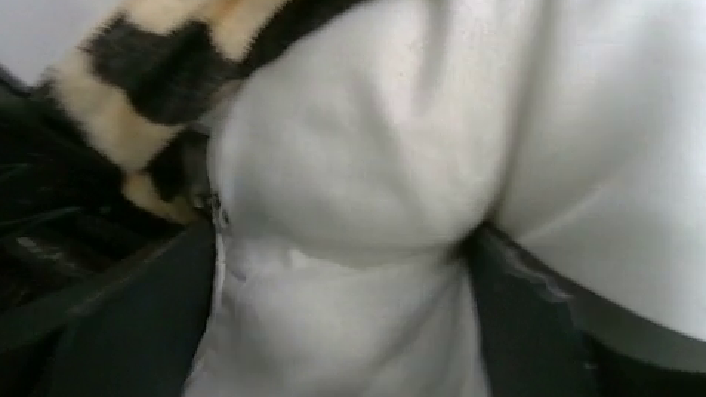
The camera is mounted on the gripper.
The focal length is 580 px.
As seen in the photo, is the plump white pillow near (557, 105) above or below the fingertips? Above
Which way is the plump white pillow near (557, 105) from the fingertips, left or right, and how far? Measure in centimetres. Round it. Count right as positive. +5
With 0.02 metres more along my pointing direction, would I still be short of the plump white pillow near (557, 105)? No
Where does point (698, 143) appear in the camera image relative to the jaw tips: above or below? Above
